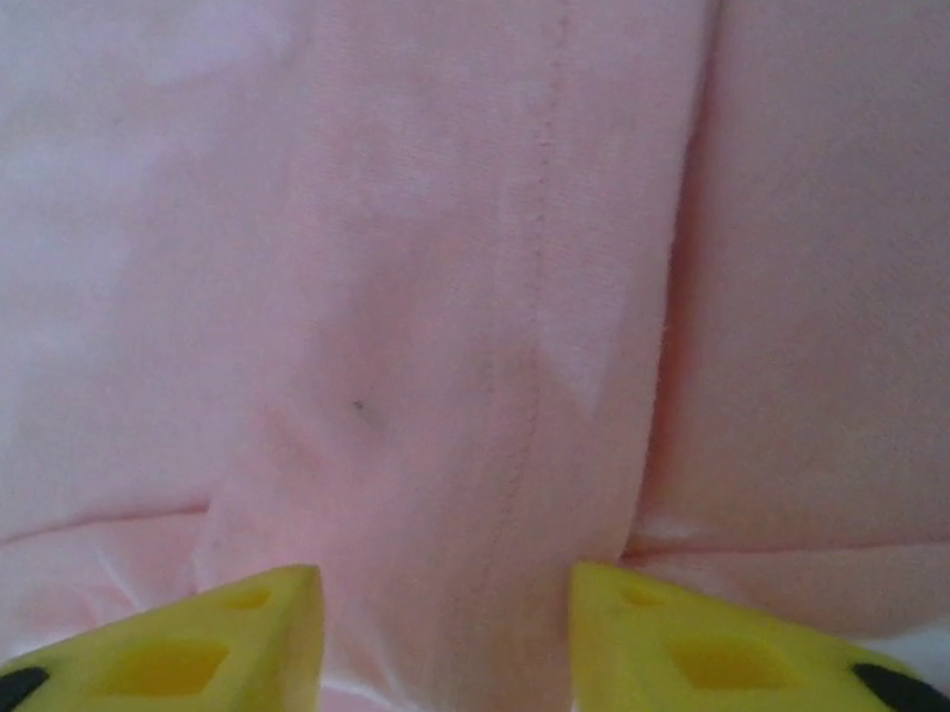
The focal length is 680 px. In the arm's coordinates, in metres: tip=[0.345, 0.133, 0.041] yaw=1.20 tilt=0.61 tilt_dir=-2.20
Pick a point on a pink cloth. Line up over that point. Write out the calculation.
Pink cloth: pixel (295, 257)
Where the gripper would land: (482, 558)
Offset right in the image ≈ -0.042 m
Offset up in the image ≈ 0.041 m
Image right, in the arm's axes = (cos(yaw), sin(yaw)) = (cos(1.20), sin(1.20)) = (0.362, 0.932)
Image up, in the arm's axes = (-sin(yaw), cos(yaw)) = (-0.932, 0.362)
Move = offset right × image right + offset up × image up = -0.042 × (0.362, 0.932) + 0.041 × (-0.932, 0.362) = (-0.053, -0.024) m
Goal = tip + move = (0.345, 0.133) + (-0.053, -0.024) = (0.292, 0.109) m
Distance to move = √((-0.053)² + (-0.024)²) = 0.058 m
Already lined up (within 0.02 m)? 0.058 ≥ 0.02, so no
